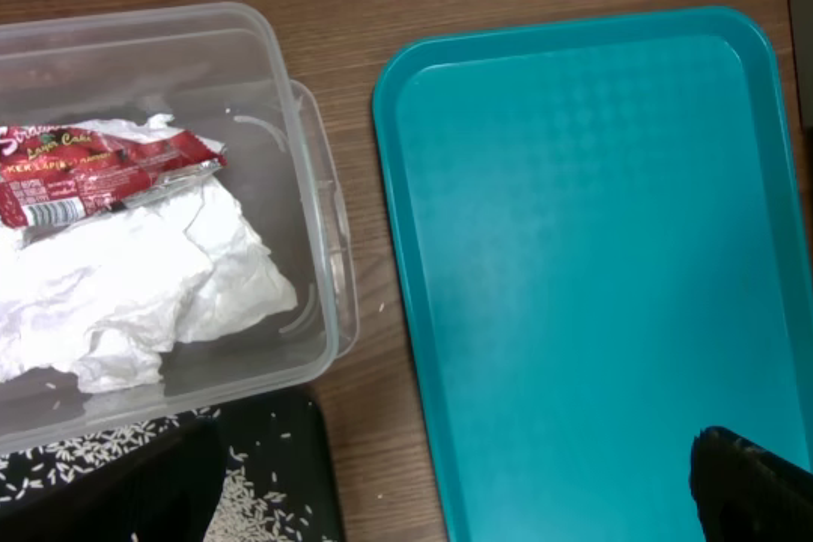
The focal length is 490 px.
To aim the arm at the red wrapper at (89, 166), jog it 21.6 cm to the left and 0.4 cm up.
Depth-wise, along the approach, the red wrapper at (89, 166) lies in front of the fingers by 21.0 cm.
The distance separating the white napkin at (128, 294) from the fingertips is 27.6 cm.
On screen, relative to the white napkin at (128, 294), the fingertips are lower.
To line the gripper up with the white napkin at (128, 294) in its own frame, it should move 19.7 cm to the left and 6.6 cm down.
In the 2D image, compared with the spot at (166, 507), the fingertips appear higher.
